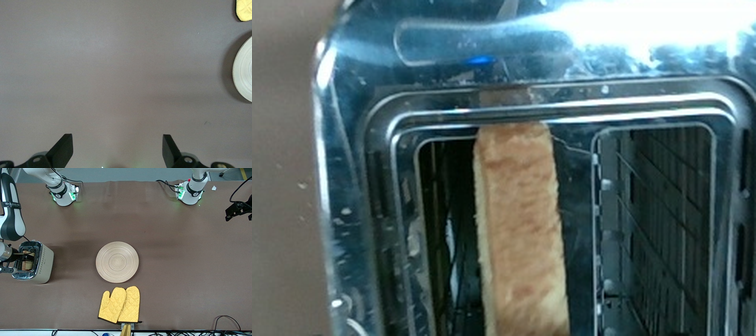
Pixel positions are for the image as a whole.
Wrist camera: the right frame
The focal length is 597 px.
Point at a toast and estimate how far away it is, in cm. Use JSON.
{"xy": [528, 269], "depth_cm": 15.9}
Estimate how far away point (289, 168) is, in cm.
35.6
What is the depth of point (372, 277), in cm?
18.2
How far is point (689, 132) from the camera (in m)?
0.20
